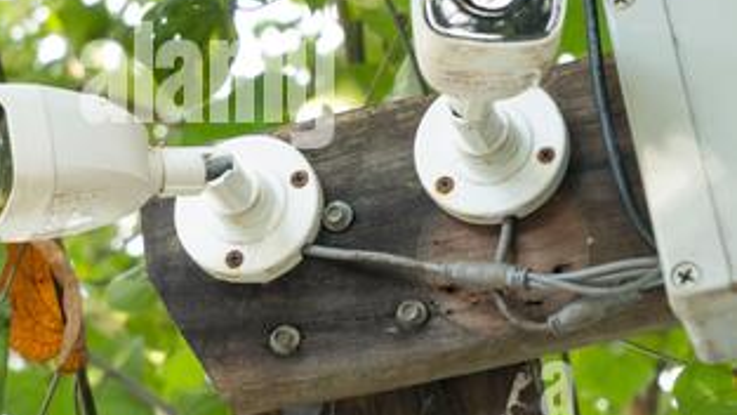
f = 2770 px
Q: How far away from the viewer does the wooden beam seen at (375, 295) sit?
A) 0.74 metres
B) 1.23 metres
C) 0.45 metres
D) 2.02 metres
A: B
